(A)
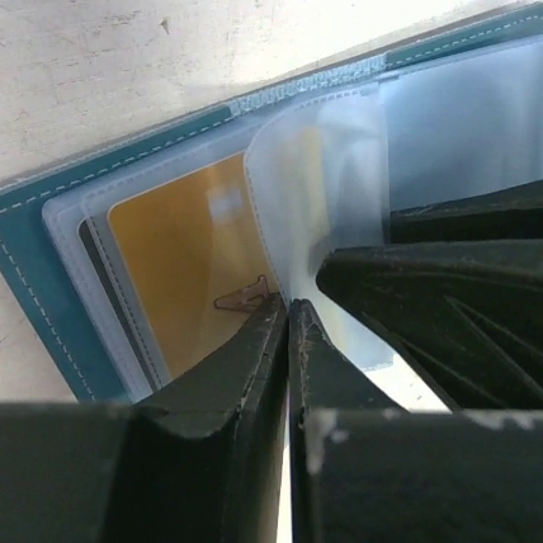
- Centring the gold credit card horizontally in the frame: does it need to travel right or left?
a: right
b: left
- a: right
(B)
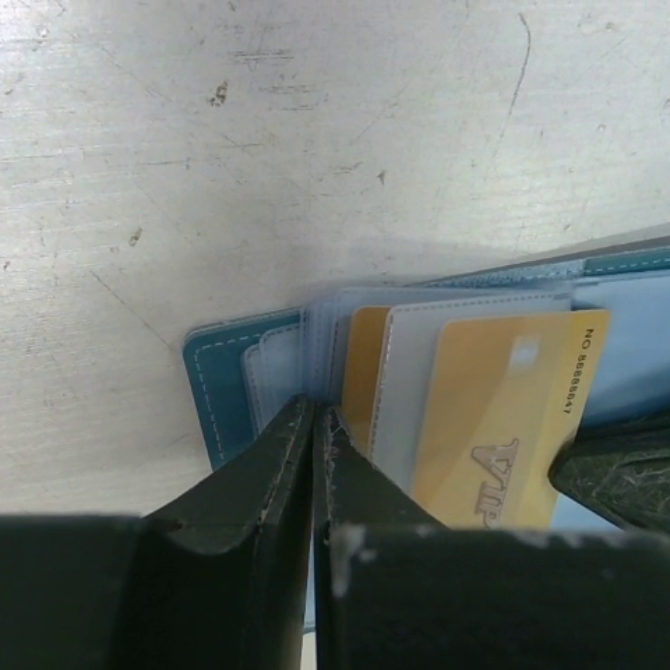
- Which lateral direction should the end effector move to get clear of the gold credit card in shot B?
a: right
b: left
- b: left
